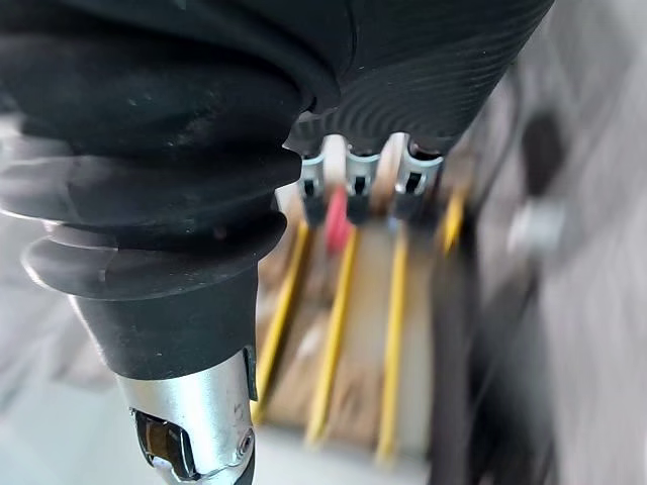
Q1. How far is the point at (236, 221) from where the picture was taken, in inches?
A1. about 3 inches

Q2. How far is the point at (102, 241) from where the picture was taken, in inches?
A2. about 2 inches

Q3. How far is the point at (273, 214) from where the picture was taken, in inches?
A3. about 3 inches

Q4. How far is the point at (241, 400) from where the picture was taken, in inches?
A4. about 4 inches

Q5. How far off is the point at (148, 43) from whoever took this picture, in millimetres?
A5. about 40 millimetres

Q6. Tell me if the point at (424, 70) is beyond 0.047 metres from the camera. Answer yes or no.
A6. yes

